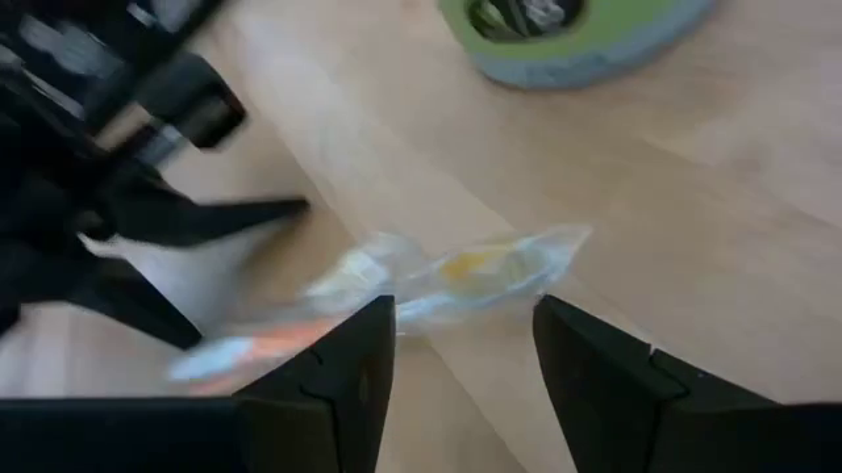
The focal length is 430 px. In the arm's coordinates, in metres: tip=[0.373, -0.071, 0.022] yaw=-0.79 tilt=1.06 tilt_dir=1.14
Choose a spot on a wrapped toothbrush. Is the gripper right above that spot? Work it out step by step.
Wrapped toothbrush: at (459, 279)
Spot straight below the gripper: (503, 343)
Error right in the picture: about -0.012 m
Error up in the picture: about 0.025 m
Picture right, in the arm's axes = (cos(yaw), sin(yaw)) = (cos(-0.79), sin(-0.79)) = (0.704, -0.710)
Picture up, in the arm's axes = (-sin(yaw), cos(yaw)) = (0.710, 0.704)
Move = error right * picture right + error up * picture up = -0.012 * (0.704, -0.710) + 0.025 * (0.710, 0.704) = (0.009, 0.026) m
Target = tip + move = (0.373, -0.071) + (0.009, 0.026) = (0.382, -0.045) m
Distance to move = sqrt(0.009^2 + 0.026^2) = 0.028 m
Lined up (within 0.02 m)? 0.028 >= 0.02, so no
